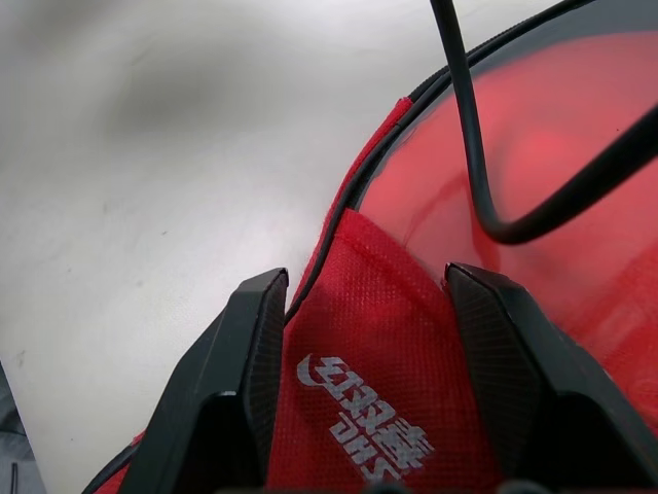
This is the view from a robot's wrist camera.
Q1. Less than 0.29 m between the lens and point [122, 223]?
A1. Yes.

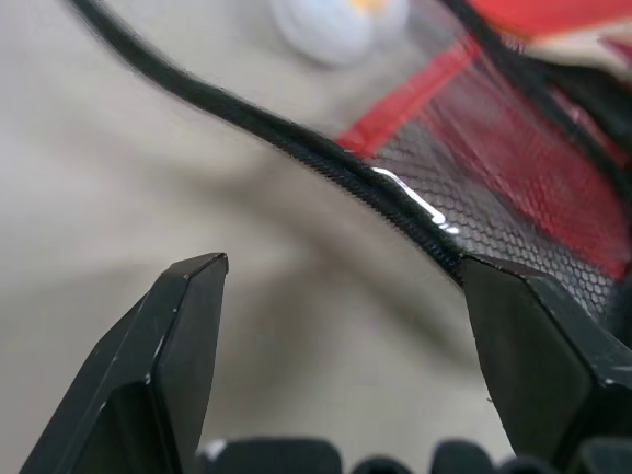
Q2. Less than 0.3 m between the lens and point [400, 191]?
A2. Yes.

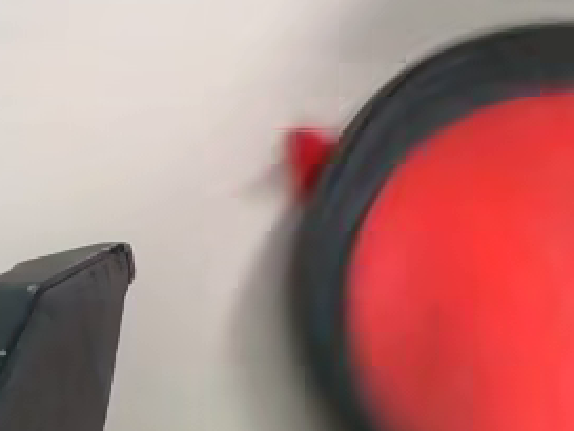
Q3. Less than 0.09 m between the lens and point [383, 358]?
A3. No.

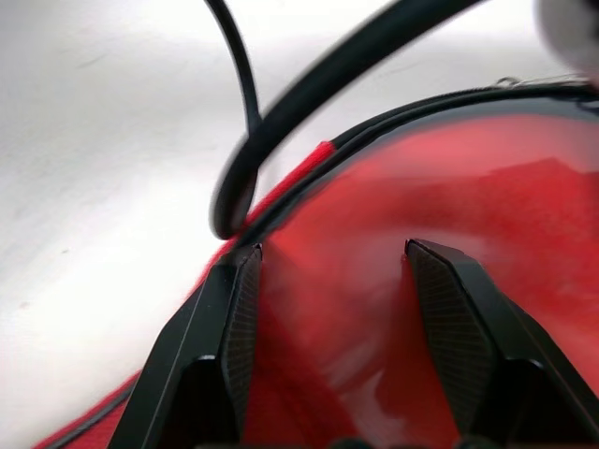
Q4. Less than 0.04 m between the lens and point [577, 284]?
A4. No.

